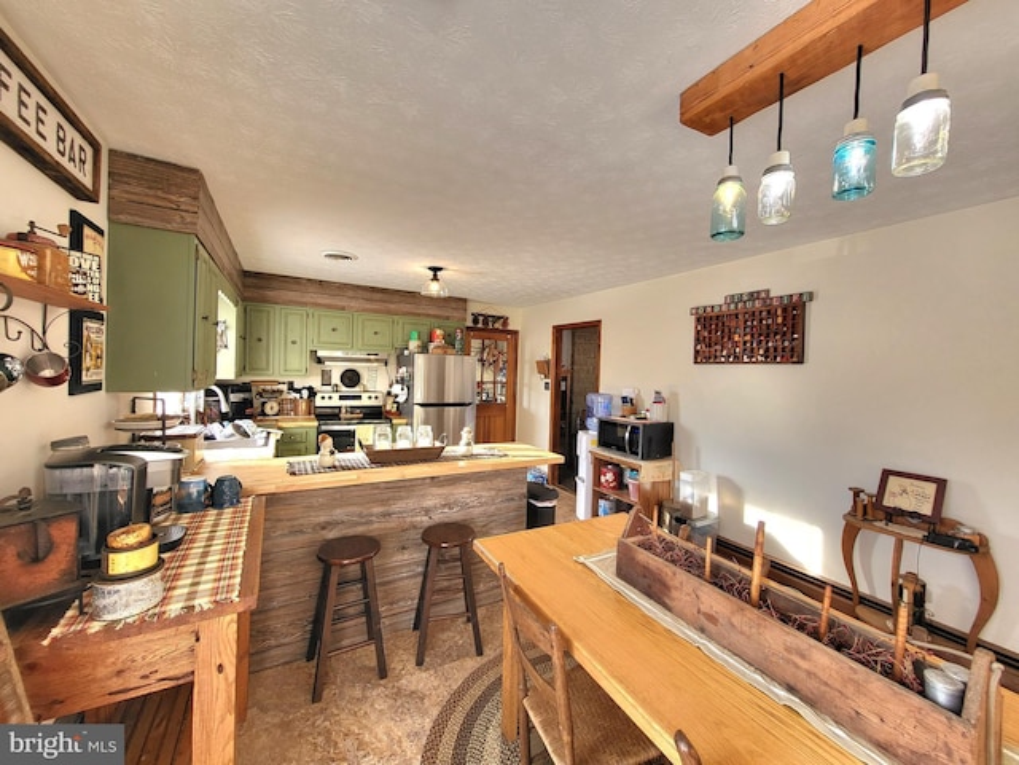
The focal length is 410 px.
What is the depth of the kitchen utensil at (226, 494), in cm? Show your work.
Edges: (226, 475), (226, 508)
Physical size ≈ 14.1 cm
Size in the image = 508 − 475 = 33 px
Distance from the camera = focal length × physical size ÷ size in the image = 410 × 14.1 ÷ 33 = 175.2 cm
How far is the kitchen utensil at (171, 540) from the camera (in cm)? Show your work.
Edges: (155, 532), (186, 532)
Physical size ≈ 10.5 cm
Size in the image = 186 − 155 = 31 px
Distance from the camera = focal length × physical size ÷ size in the image = 410 × 10.5 ÷ 31 = 138.9 cm
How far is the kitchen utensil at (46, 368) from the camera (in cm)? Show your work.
Edges: (23, 368), (69, 368)
Physical size ≈ 14.2 cm
Size in the image = 69 − 23 = 46 px
Distance from the camera = focal length × physical size ÷ size in the image = 410 × 14.2 ÷ 46 = 126.6 cm
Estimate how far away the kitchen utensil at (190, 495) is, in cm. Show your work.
Edges: (192, 476), (192, 513)
Physical size ≈ 14.9 cm
Size in the image = 513 − 476 = 37 px
Distance from the camera = focal length × physical size ÷ size in the image = 410 × 14.9 ÷ 37 = 165.1 cm
